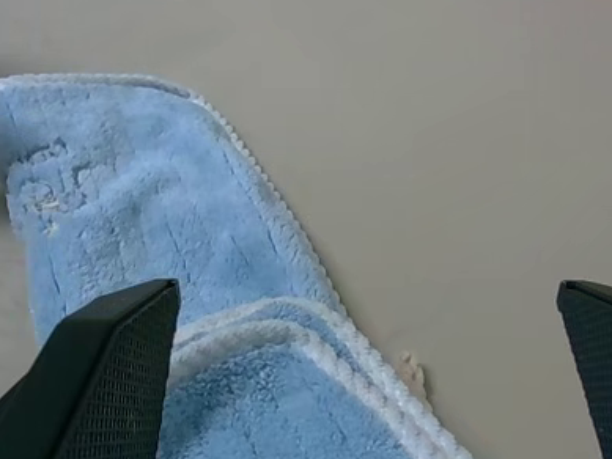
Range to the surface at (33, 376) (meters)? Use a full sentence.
From the lens, the surface at (33, 376) is about 0.067 m away.
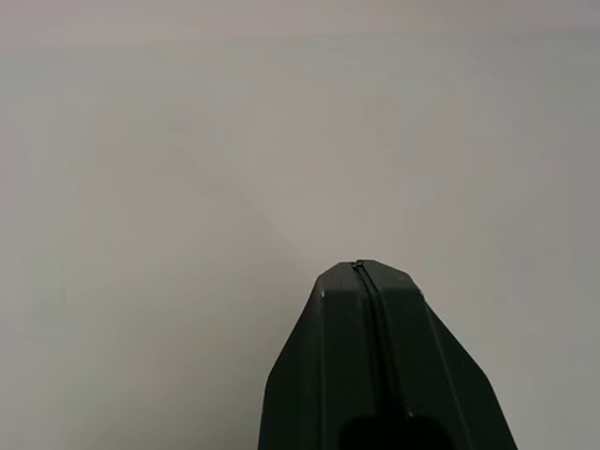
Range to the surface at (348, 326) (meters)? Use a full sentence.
From the lens, the surface at (348, 326) is about 0.067 m away.
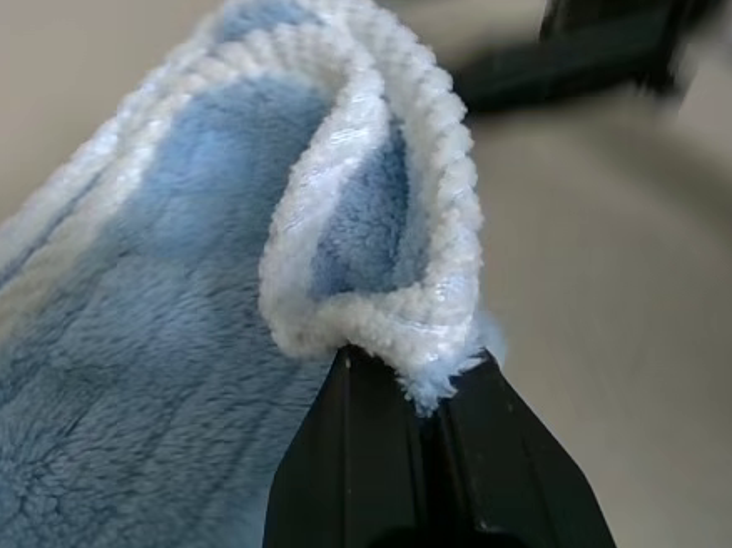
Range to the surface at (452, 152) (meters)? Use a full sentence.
From the lens, the surface at (452, 152) is about 0.089 m away.
